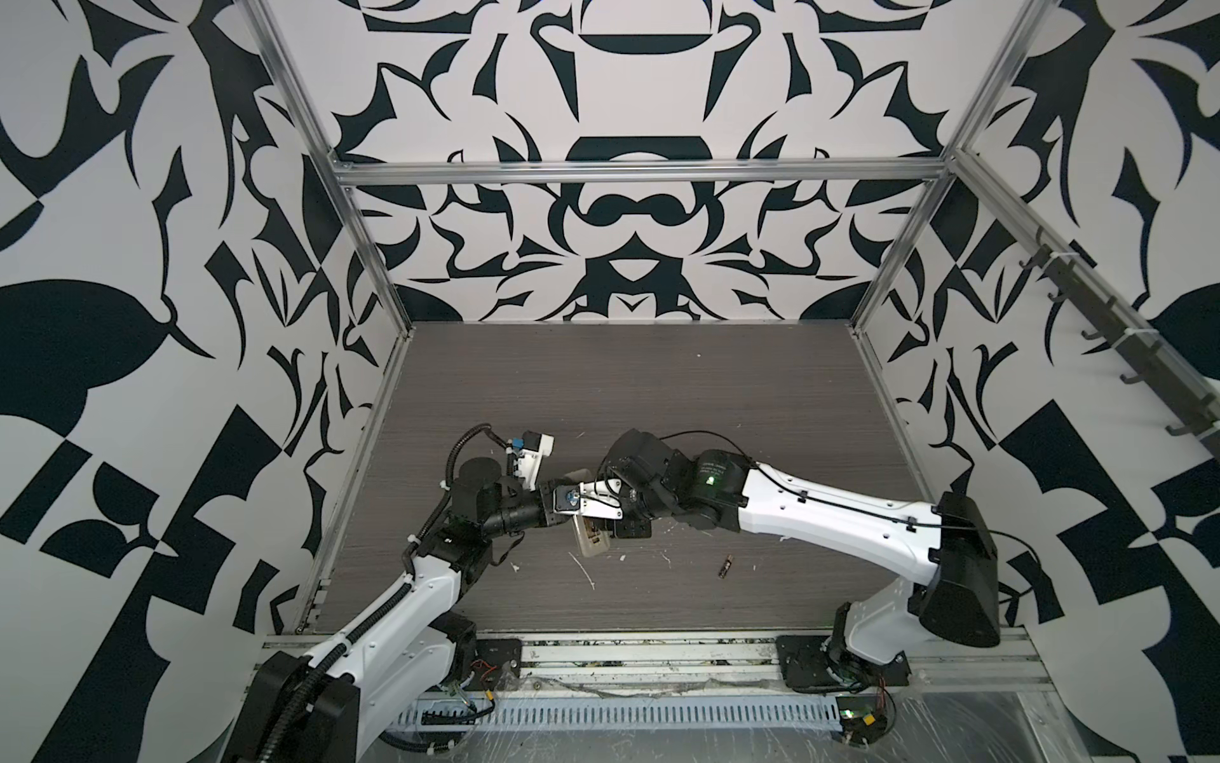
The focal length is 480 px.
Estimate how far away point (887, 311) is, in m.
1.174
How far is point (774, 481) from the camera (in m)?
0.509
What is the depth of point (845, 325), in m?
1.255
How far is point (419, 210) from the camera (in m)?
1.020
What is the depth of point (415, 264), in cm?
113.3
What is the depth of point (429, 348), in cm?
123.5
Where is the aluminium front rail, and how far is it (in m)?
(901, 665), 0.749 m
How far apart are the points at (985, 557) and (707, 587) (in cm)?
45.3
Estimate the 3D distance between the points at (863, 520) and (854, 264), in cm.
86.4
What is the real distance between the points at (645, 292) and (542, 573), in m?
0.689
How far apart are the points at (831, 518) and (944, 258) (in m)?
0.757
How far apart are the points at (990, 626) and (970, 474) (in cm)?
59.2
